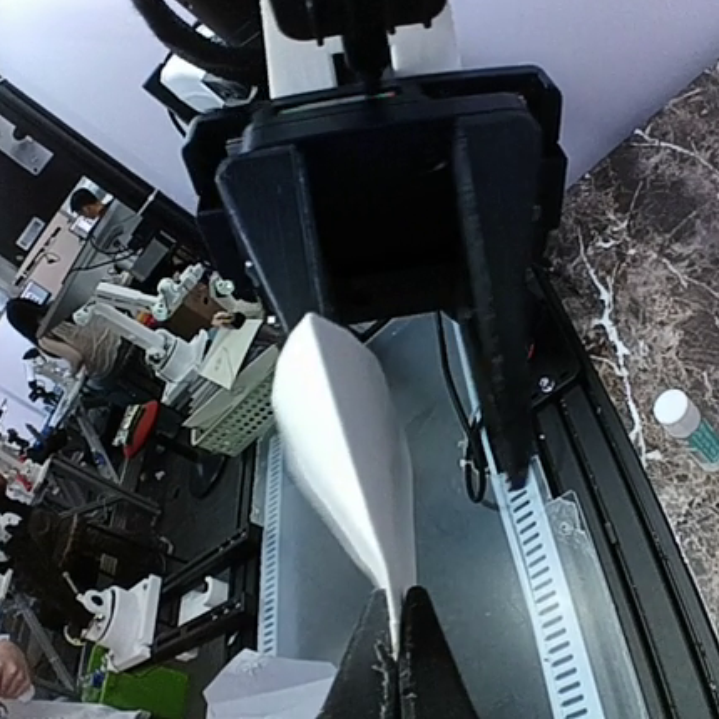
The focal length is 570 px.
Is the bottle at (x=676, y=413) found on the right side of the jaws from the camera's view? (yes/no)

Yes

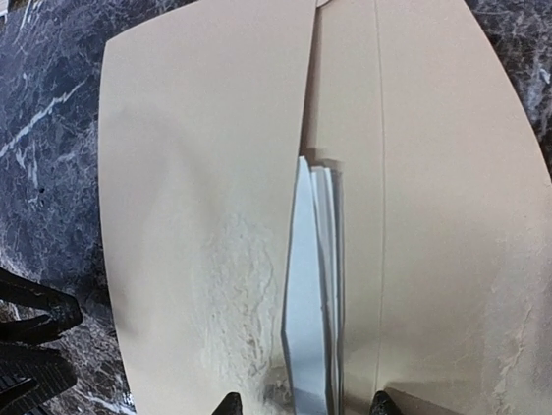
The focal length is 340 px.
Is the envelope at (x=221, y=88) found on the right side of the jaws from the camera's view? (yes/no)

No

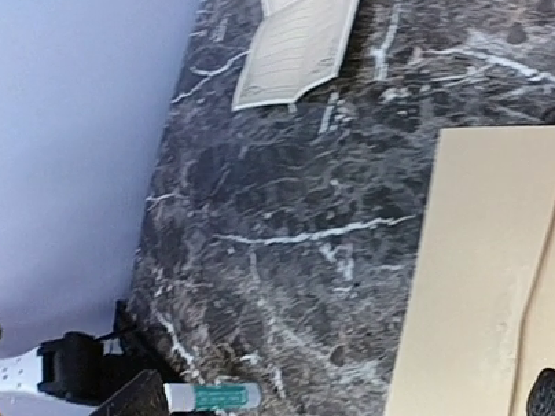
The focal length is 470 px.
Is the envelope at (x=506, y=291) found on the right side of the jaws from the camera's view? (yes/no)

Yes

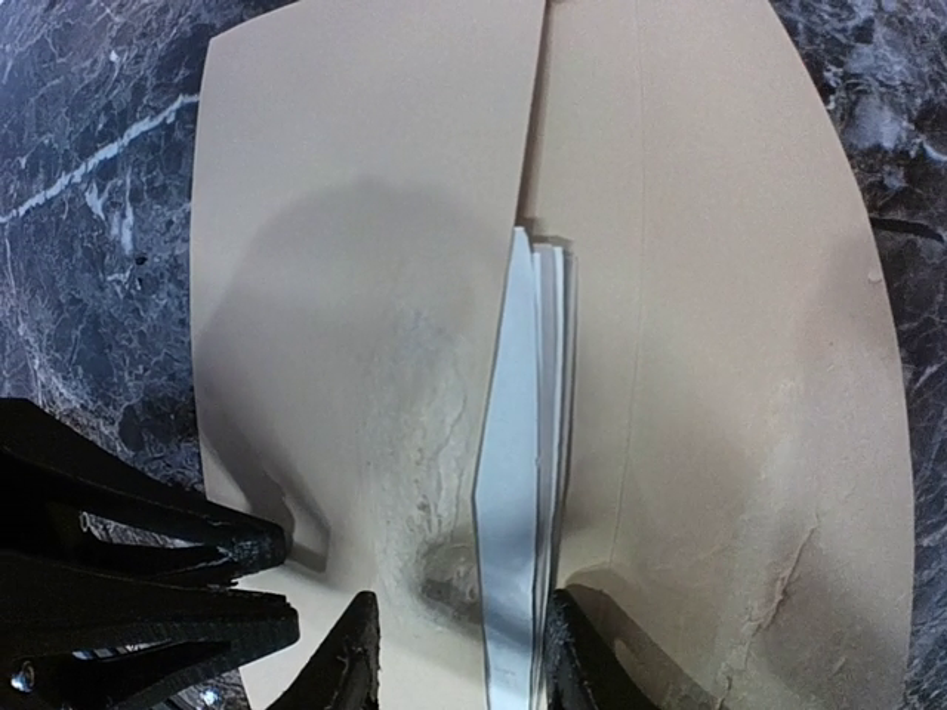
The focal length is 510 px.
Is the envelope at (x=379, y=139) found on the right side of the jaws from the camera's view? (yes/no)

No

